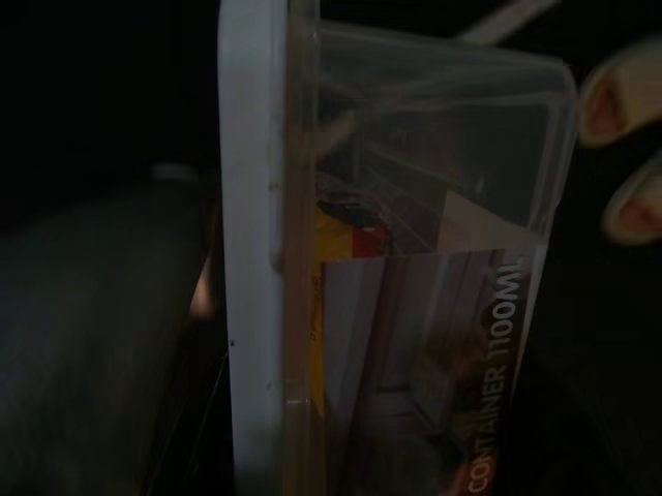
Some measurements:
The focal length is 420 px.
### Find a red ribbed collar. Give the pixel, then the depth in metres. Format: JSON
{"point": null, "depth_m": null}

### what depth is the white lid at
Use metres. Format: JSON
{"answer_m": 0.061}

